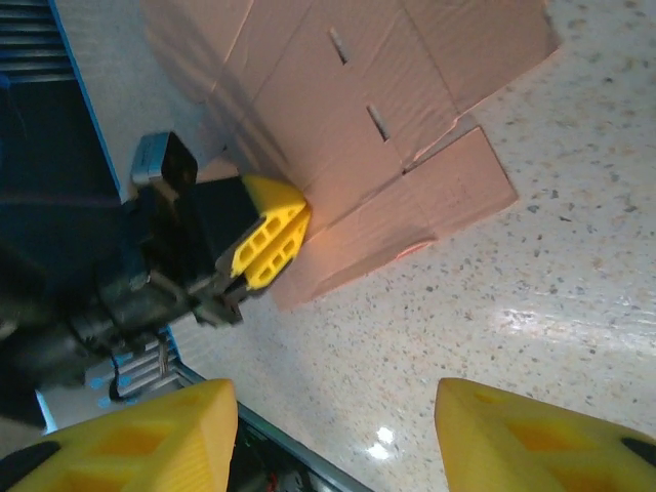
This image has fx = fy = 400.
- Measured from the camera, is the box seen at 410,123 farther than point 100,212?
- Nope.
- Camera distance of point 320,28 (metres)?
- About 0.209 m from the camera.
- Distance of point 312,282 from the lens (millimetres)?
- Its depth is about 295 mm.
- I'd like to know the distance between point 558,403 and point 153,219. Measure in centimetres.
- Around 22.0 cm.
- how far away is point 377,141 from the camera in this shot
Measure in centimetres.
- 20.5 cm, roughly.
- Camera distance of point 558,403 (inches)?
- Maybe 6.9 in.
